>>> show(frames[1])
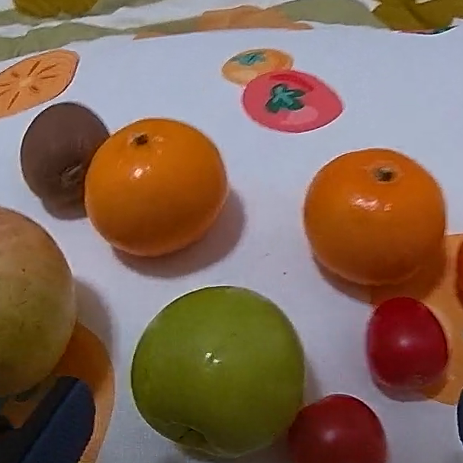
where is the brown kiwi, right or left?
left
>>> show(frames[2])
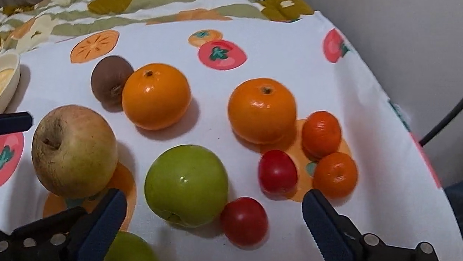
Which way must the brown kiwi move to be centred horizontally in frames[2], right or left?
right
